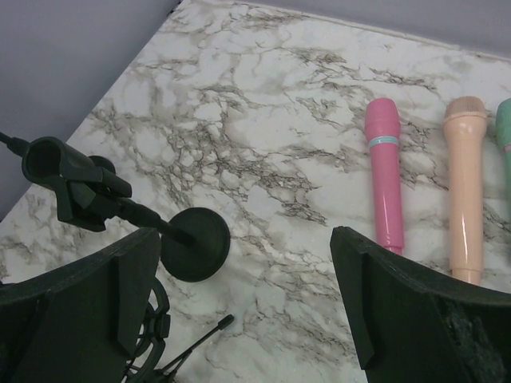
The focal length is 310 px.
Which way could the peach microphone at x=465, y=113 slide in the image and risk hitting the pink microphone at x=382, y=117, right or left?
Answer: left
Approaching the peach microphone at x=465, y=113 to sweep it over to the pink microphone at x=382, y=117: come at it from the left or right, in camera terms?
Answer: right
